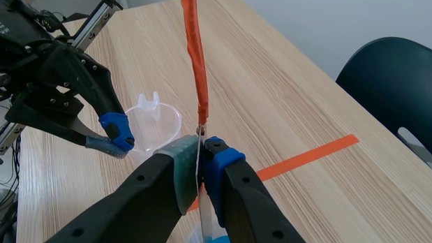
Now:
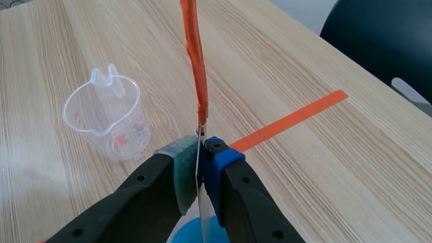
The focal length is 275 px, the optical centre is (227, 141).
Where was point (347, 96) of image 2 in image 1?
[357, 141]
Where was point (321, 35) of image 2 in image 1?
[337, 81]
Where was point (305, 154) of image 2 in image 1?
[317, 190]
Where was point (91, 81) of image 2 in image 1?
[138, 105]
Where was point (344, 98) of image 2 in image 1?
[355, 142]
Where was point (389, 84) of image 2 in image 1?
[395, 132]
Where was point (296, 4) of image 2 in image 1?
[315, 43]
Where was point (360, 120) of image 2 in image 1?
[368, 164]
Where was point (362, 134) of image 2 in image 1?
[369, 177]
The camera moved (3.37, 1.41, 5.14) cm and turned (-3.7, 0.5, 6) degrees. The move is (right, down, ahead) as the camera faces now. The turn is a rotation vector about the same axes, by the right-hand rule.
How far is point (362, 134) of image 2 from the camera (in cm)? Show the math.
In image 1: (369, 177)
Lens distortion: small
Corrected for the turn = (369, 177) rotated by (3.7, -0.5, -6) degrees = (367, 144)
Parallax in y = 144 - 134 = 10 px
Pixels from centre = 144 - 141 = 3 px
Depth = (focal length · move down - pixels from centre · move ahead) / parallax = (275 · 1.41 - 3 · 5.14) / 10 = (387.75 - 15.42) / 10 = 372.33 / 10 = 37.2 cm
